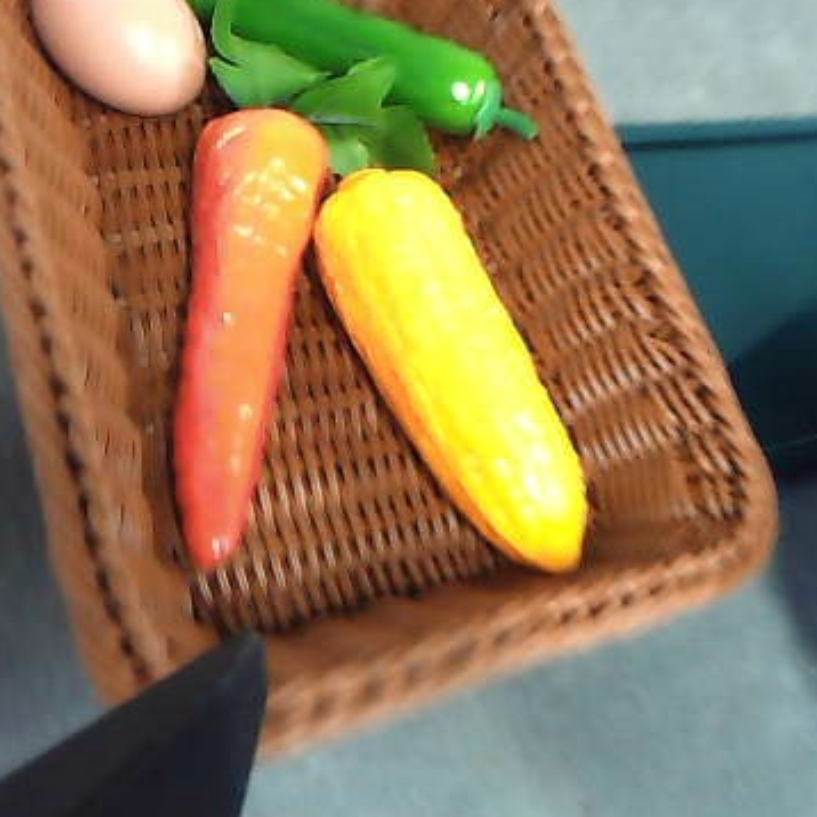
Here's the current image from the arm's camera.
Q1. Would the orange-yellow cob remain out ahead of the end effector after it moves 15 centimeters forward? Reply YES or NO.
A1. YES.

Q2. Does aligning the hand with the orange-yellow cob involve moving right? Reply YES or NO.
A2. NO.

